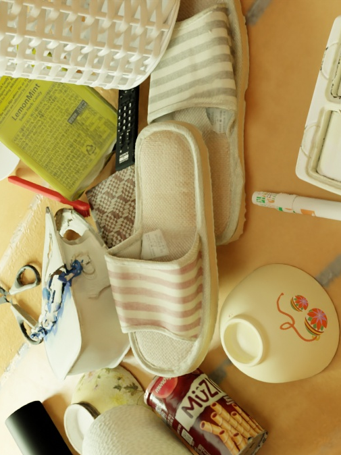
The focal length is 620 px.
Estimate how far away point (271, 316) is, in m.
0.555
